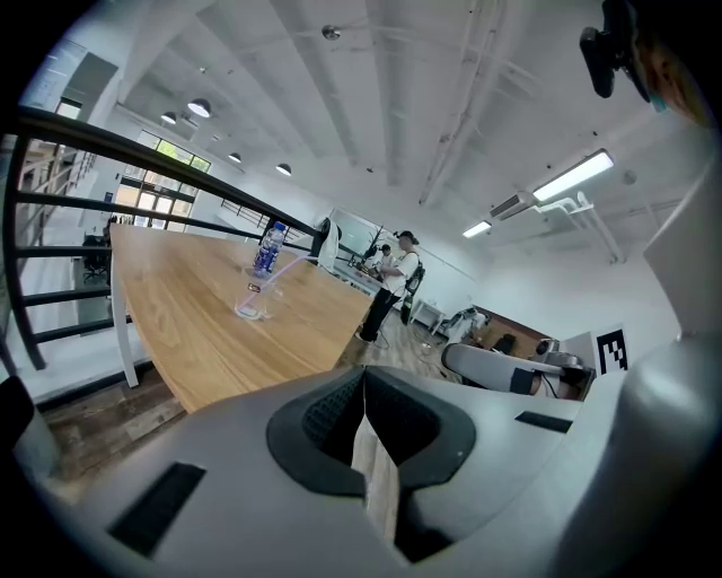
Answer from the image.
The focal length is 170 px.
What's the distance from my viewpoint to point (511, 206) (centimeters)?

It's roughly 197.7 cm from the lens.

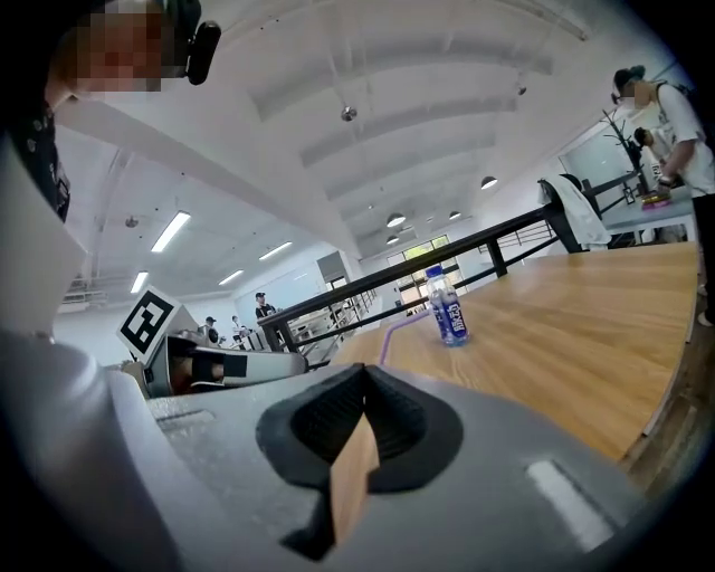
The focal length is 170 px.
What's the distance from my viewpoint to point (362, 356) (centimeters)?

It's roughly 57.5 cm from the lens.

